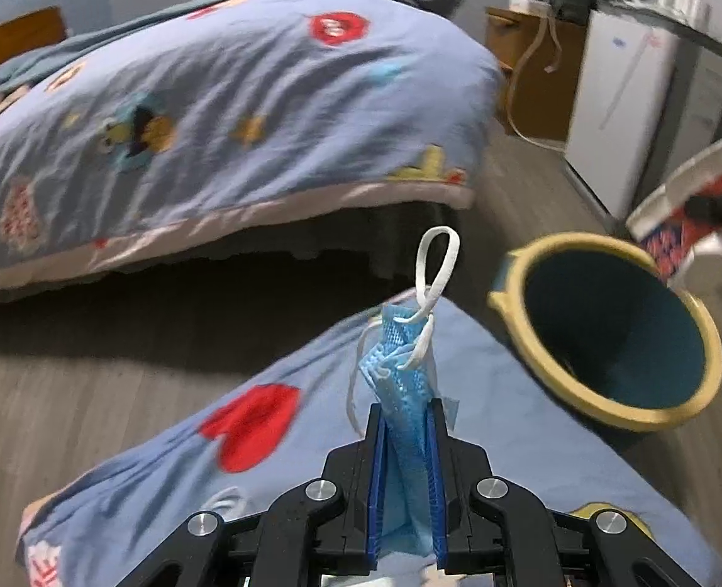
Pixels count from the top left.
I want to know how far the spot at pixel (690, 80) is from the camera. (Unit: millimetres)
519 mm

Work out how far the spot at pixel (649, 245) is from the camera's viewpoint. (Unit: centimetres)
19.8 cm

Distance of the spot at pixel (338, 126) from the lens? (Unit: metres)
0.402 m

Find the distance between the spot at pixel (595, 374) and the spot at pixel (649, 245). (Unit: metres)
0.384 m

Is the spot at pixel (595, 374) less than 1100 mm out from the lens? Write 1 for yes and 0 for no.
1

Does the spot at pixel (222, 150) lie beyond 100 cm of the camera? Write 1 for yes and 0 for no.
0

